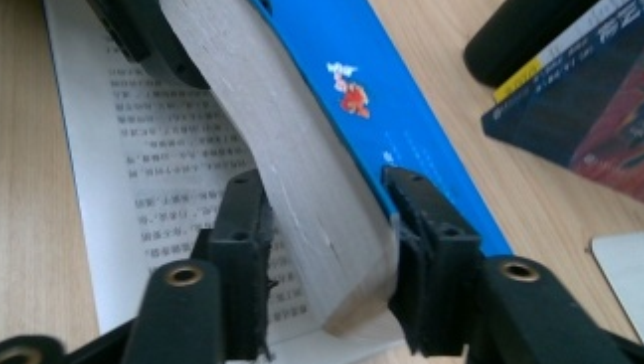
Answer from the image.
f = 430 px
### depth from camera for the surface at (x=156, y=100)
7.8 inches

### Ranking the surface at (x=259, y=223) and the surface at (x=527, y=94) by distance from the camera, which comes out farther?
the surface at (x=527, y=94)

### The surface at (x=171, y=44) — depth?
6.1 inches

### Is it the case that the surface at (x=503, y=189) lies farther from the camera than the surface at (x=56, y=140)?
yep

### Is it more than 16 inches from the camera to the surface at (x=629, y=126)?
nope

